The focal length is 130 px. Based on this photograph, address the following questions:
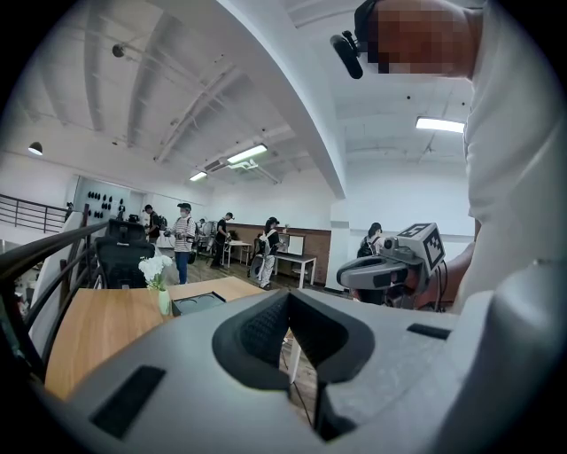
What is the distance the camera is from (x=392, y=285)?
15.8cm

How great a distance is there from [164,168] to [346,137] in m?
6.36

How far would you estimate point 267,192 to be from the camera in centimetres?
423.2

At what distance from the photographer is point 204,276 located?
2766 mm

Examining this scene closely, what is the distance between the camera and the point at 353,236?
9.349 feet

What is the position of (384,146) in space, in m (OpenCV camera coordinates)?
(2.192, -1.723, 2.302)

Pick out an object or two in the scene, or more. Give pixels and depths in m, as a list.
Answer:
- container (199, 303): 0.539 m

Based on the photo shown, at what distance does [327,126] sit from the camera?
4.377 feet

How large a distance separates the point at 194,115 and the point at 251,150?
60.07 inches

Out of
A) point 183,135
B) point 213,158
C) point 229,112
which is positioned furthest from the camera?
point 213,158

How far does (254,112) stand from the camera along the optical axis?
2.13 meters

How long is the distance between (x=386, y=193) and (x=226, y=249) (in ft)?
15.09

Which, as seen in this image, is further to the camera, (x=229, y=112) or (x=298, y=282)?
(x=298, y=282)

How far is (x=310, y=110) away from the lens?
896 millimetres

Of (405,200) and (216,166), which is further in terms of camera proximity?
(216,166)

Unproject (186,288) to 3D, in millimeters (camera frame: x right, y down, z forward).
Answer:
(-686, 448, 764)

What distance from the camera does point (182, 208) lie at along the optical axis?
2080 mm

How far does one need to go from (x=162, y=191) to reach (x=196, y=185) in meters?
1.49
